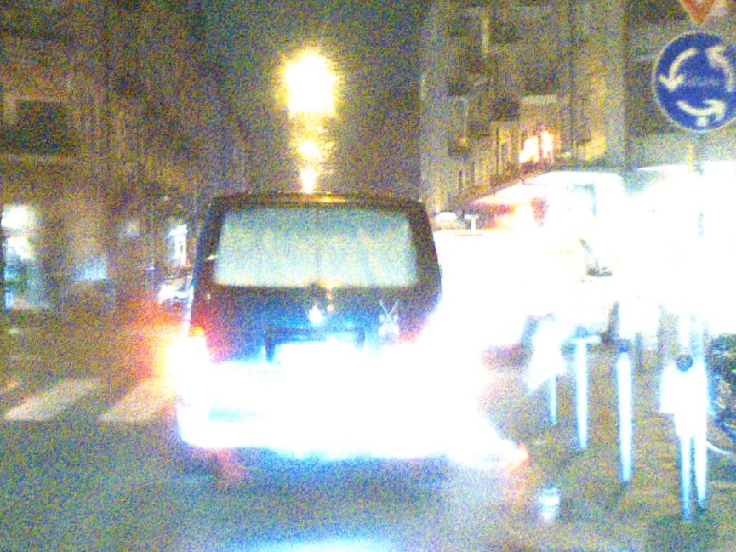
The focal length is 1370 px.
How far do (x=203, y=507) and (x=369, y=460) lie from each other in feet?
3.56

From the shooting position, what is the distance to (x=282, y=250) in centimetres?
881

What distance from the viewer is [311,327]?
873 cm

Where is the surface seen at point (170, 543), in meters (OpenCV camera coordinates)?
(-1.09, 1.41, 7.58)

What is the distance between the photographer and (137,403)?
1412cm

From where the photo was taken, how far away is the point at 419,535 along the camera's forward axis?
792 centimetres

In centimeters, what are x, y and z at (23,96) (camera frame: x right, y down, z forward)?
(-1054, -523, 4166)

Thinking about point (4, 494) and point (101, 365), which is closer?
point (4, 494)

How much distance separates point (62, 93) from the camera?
140 ft

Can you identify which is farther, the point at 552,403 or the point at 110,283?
the point at 110,283

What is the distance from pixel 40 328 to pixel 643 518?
3580cm

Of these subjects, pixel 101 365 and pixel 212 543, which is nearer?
pixel 212 543

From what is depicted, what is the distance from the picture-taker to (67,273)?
143 ft

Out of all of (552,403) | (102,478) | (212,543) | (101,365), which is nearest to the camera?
(212,543)

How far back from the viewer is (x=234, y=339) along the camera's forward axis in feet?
28.6

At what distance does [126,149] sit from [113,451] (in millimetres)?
49777

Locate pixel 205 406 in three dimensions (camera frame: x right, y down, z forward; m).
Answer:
(-1.03, 0.79, 8.70)

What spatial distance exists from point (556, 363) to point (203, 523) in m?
5.03

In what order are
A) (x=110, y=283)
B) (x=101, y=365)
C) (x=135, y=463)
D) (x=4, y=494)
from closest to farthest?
(x=4, y=494) → (x=135, y=463) → (x=101, y=365) → (x=110, y=283)

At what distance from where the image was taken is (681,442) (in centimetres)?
802

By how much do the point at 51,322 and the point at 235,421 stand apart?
2853 cm

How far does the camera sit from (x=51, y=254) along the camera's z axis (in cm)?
4314

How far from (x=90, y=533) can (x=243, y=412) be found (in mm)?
1322
